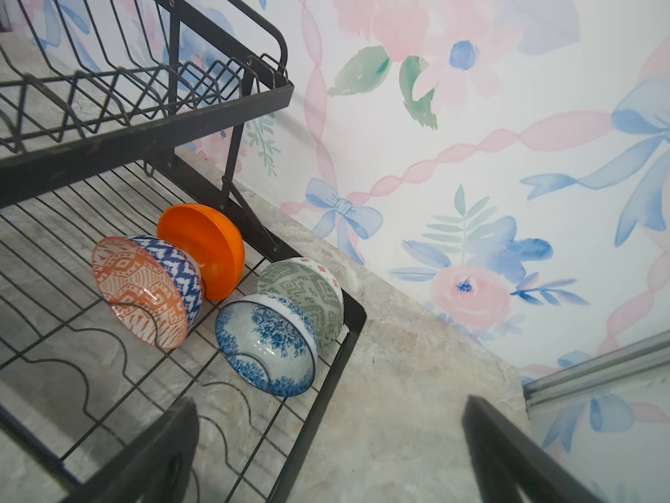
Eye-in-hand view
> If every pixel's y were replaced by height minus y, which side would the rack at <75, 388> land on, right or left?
left
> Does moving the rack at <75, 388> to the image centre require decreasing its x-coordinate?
no
